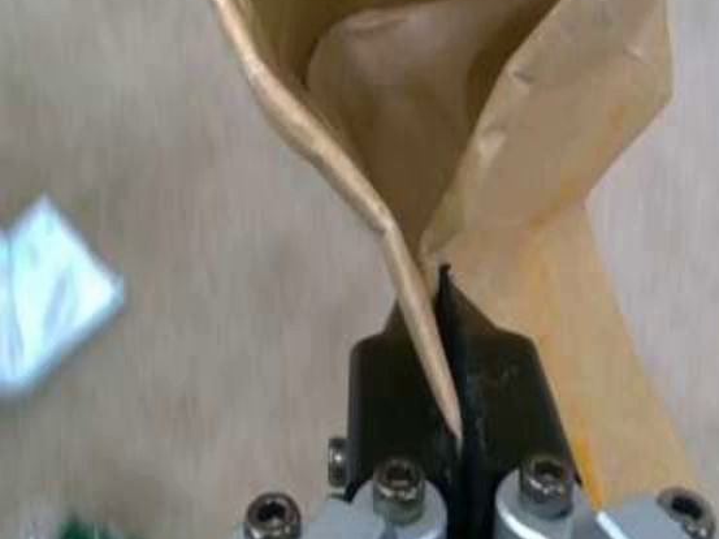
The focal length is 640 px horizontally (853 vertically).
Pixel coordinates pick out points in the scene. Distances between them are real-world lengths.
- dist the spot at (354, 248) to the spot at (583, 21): 456 mm
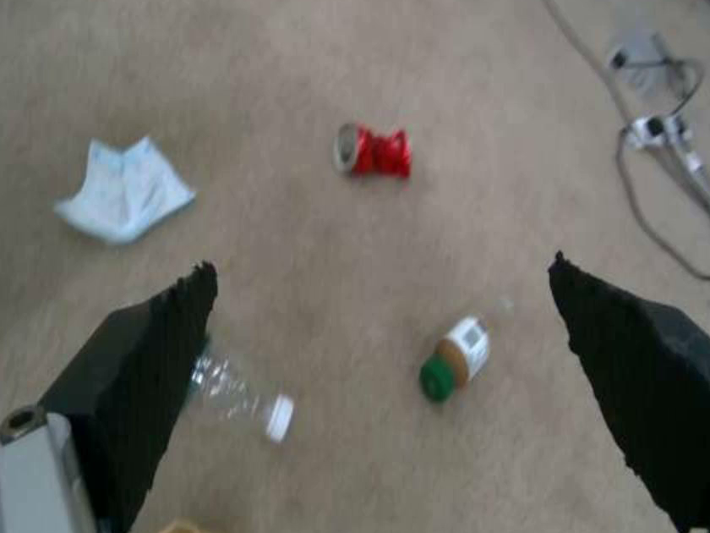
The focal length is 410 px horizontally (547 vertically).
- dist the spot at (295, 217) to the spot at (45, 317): 287 mm
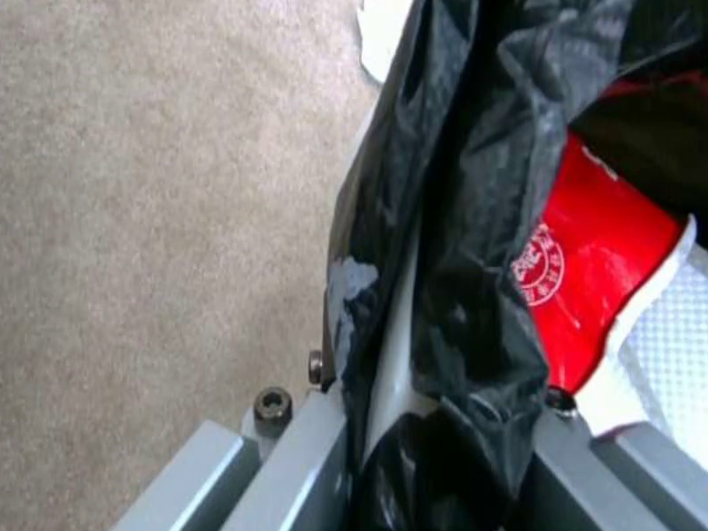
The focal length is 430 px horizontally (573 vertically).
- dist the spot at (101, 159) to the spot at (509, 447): 401 mm
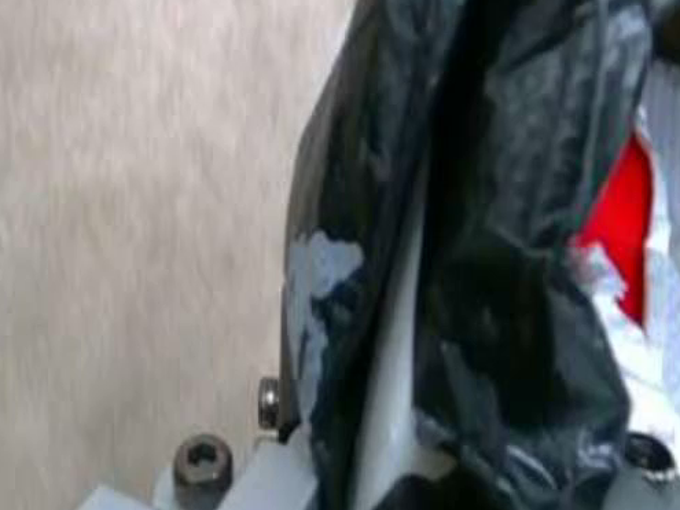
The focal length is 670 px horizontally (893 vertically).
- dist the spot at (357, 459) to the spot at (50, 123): 399 mm
